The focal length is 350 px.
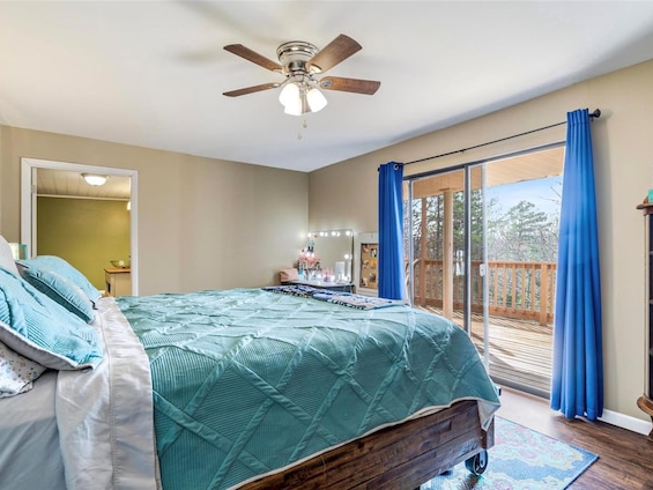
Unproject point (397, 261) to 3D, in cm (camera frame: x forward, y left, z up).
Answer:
(408, -83, -20)

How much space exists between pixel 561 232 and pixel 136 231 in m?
4.48

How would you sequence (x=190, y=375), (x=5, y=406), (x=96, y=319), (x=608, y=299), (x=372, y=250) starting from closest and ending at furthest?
(x=5, y=406) → (x=190, y=375) → (x=96, y=319) → (x=608, y=299) → (x=372, y=250)

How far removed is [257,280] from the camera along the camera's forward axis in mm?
5369

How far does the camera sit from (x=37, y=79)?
2.65 metres

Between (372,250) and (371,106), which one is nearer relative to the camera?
(371,106)

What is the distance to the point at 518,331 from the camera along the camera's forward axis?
4752 millimetres

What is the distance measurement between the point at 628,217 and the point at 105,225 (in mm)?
8951

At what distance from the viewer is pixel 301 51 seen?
2.18m

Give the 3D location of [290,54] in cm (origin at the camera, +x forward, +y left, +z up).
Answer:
(219, 22, 119)

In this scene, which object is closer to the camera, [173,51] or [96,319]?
[96,319]

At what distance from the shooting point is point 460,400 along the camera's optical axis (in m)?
1.84

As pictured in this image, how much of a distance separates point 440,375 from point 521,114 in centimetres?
248

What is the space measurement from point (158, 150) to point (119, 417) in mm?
4212

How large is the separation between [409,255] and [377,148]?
1.46 meters

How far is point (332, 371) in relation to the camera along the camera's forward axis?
1.45m

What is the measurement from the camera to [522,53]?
2.29 m

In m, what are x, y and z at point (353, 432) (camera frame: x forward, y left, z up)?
(1.45, -0.11, -0.78)

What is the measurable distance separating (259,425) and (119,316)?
1138mm

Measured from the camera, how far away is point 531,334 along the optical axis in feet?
15.1

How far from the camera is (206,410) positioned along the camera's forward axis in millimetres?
1131

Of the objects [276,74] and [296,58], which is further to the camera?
[276,74]

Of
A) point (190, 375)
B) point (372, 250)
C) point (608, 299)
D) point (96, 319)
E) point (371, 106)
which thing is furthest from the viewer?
point (372, 250)
